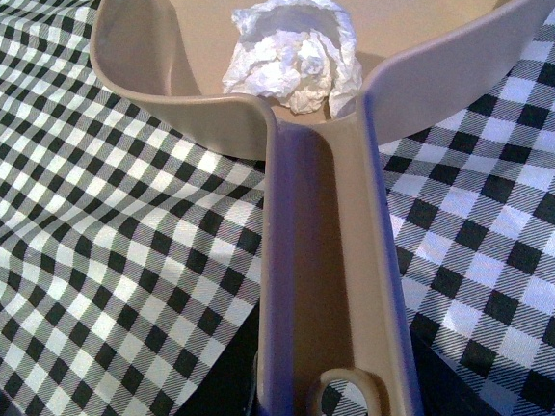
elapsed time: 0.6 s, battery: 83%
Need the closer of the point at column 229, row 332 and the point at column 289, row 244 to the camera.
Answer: It looks like the point at column 289, row 244 is nearer.
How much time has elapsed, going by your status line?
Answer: The elapsed time is 0.6 s.
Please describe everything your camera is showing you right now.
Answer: I see a smooth beige scoop-like object with a channel-shaped handle that has a hole near its end. A crumpled piece of white paper or tissue rests in its wide part. Underneath is a black and white checked cloth with some folds in it.
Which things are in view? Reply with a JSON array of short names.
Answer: ["beige scoop-like object", "crumpled white paper or tissue", "checked cloth"]
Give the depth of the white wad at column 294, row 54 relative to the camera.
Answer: The white wad at column 294, row 54 sits about 6.5 inches away.
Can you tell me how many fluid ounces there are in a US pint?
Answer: There are 16 US fluid ounces in a US pint.
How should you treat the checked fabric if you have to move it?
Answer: Clear it first, then lift gently.
